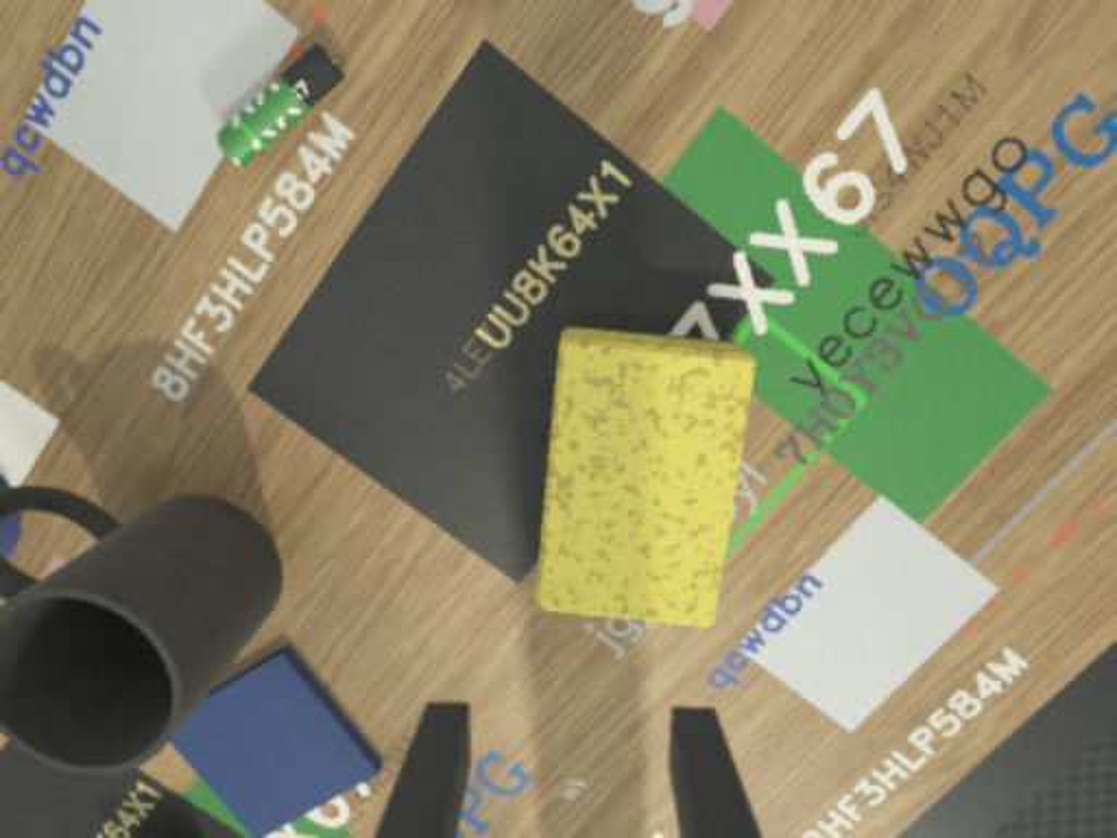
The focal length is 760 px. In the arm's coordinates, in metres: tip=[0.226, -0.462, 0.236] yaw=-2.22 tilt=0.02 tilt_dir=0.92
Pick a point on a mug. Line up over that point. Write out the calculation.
Mug: pixel (99, 660)
Where the gripper would land: (580, 428)
Offset right in the picture ≈ -0.186 m
Offset up in the picture ≈ -0.094 m
Picture right, in the arm's axes = (cos(yaw), sin(yaw)) = (cos(-2.22), sin(-2.22)) = (-0.605, -0.797)
Picture up, in the arm's axes = (-sin(yaw), cos(yaw)) = (0.797, -0.605)
Move = offset right × picture right + offset up × picture up = -0.186 × (-0.605, -0.797) + (-0.094) × (0.797, -0.605) = (0.038, 0.205) m
New position = tip + move = (0.226, -0.462) + (0.038, 0.205) = (0.264, -0.257) m
Length of the move = √(0.038² + 0.205²) = 0.208 m
Lined up already (within 0.02 m)? 0.208 ≥ 0.02, so no
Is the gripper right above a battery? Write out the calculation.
Battery: pixel (280, 105)
Where the gripper would land: (580, 428)
Offset right in the picture ≈ -0.106 m
Offset up in the picture ≈ 0.110 m
Picture right, in the arm's axes = (cos(yaw), sin(yaw)) = (cos(-2.22), sin(-2.22)) = (-0.605, -0.797)
Picture up, in the arm's axes = (-sin(yaw), cos(yaw)) = (0.797, -0.605)
Move = offset right × picture right + offset up × picture up = -0.106 × (-0.605, -0.797) + 0.110 × (0.797, -0.605) = (0.152, 0.018) m
New position = tip + move = (0.226, -0.462) + (0.152, 0.018) = (0.378, -0.444) m
Length of the move = √(0.152² + 0.018²) = 0.153 m
Lined up (within 0.02 m)? 0.153 ≥ 0.02, so no
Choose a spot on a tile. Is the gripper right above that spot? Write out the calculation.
Tile: pixel (273, 745)
Where the gripper would land: (580, 428)
Offset right in the picture ≈ -0.136 m
Offset up in the picture ≈ -0.156 m
Picture right, in the arm's axes = (cos(yaw), sin(yaw)) = (cos(-2.22), sin(-2.22)) = (-0.605, -0.797)
Picture up, in the arm's axes = (-sin(yaw), cos(yaw)) = (0.797, -0.605)
Move = offset right × picture right + offset up × picture up = -0.136 × (-0.605, -0.797) + (-0.156) × (0.797, -0.605) = (-0.042, 0.203) m
New position = tip + move = (0.226, -0.462) + (-0.042, 0.203) = (0.184, -0.259) m
Length of the move = √((-0.042)² + 0.203²) = 0.207 m
Lined up (within 0.02 m)? 0.207 ≥ 0.02, so no
